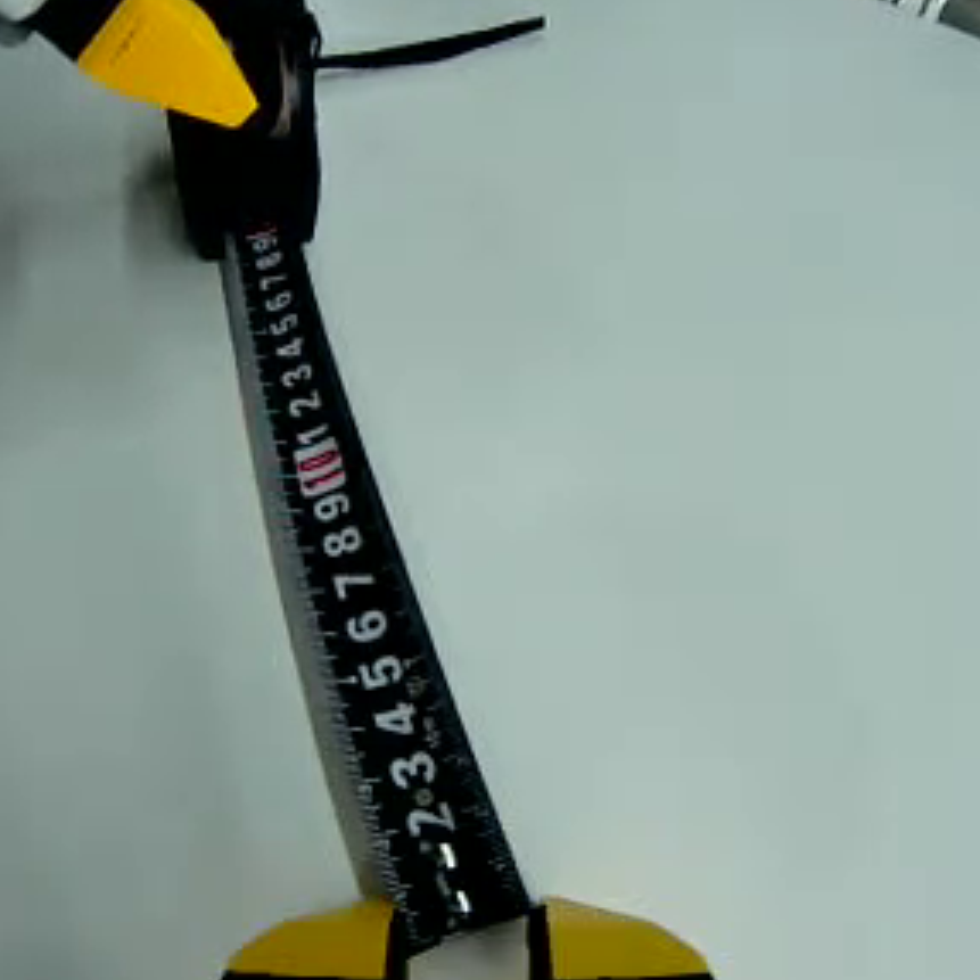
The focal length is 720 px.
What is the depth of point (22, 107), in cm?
26.4
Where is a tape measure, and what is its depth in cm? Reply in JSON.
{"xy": [418, 821], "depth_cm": 12.3}
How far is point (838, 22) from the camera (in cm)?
43.9
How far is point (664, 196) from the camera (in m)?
0.24
